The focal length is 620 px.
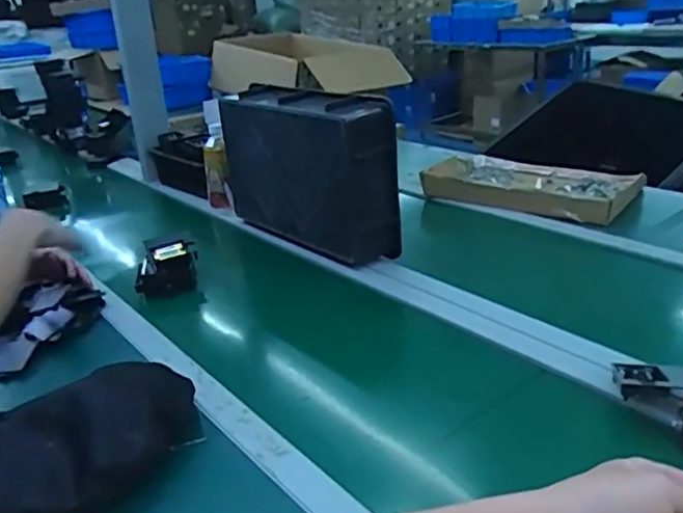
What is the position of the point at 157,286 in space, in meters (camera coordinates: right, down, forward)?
(-0.304, 0.049, 1.021)

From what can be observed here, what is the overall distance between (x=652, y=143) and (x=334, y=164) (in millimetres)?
1113

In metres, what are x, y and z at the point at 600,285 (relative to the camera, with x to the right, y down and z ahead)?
(0.482, 0.053, 1.149)

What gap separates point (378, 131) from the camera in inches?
38.12

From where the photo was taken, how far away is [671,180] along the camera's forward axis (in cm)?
155.0

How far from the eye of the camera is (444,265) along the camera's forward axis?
4.510 ft

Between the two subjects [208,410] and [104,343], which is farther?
[104,343]

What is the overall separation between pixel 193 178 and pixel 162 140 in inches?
7.92

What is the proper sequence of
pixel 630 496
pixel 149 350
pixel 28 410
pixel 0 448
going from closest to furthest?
pixel 630 496 < pixel 0 448 < pixel 28 410 < pixel 149 350

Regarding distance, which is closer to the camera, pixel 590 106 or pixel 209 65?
pixel 590 106

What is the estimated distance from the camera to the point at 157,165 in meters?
1.653

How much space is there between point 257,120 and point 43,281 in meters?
0.460

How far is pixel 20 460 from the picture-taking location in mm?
561

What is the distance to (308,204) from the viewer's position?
113.8 cm

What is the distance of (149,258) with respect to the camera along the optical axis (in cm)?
109.3

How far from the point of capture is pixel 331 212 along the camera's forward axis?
42.50 inches

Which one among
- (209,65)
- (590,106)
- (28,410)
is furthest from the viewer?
(209,65)

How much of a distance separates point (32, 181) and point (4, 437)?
5.858 ft

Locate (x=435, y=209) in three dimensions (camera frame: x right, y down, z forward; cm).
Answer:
(20.8, -10.5, 136.7)

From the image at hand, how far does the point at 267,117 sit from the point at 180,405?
599mm

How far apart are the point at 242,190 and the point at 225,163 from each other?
0.278 feet

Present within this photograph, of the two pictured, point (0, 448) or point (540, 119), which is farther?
point (540, 119)

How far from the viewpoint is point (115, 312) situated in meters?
1.014
